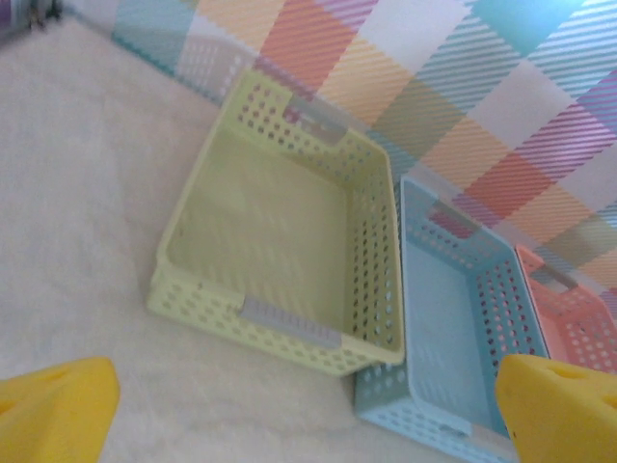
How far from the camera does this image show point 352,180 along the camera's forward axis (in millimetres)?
515

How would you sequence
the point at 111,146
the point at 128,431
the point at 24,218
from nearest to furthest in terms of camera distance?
the point at 128,431
the point at 24,218
the point at 111,146

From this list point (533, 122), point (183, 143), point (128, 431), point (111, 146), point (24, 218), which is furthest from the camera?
point (533, 122)

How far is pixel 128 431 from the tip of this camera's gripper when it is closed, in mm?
218

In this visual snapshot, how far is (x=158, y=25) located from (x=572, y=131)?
541 millimetres

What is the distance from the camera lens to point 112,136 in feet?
1.24

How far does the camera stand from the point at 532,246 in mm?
617

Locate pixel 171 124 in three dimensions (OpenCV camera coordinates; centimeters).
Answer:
(-15.1, -12.4, 43.3)

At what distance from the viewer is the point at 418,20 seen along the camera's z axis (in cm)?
42.2

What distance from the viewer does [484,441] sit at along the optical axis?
0.972 ft

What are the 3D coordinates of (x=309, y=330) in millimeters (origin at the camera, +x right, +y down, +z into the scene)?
(5, 69, 269)

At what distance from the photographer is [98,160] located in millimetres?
355

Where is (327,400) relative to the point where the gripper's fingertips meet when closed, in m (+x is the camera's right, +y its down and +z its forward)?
(0.021, 0.116, 0.246)

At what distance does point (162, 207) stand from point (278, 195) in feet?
0.46

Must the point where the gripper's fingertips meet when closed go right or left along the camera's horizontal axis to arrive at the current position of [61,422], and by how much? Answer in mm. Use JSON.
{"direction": "left", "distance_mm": 48}

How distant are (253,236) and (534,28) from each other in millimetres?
381

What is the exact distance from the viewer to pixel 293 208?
45.5 centimetres

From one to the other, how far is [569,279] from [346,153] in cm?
40.0

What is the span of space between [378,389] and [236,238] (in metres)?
0.19

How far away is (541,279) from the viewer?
1.898 ft

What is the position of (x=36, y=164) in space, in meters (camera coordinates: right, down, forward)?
(-0.228, -0.058, 0.319)

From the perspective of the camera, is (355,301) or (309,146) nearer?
(355,301)

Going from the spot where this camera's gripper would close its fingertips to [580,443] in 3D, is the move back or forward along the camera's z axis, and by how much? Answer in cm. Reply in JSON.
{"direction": "back", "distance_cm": 2.6}

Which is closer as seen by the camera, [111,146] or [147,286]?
[147,286]

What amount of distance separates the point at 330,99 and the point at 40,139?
0.33 meters

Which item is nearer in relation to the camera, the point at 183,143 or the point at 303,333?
the point at 303,333

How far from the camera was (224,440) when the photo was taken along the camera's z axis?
0.28 m
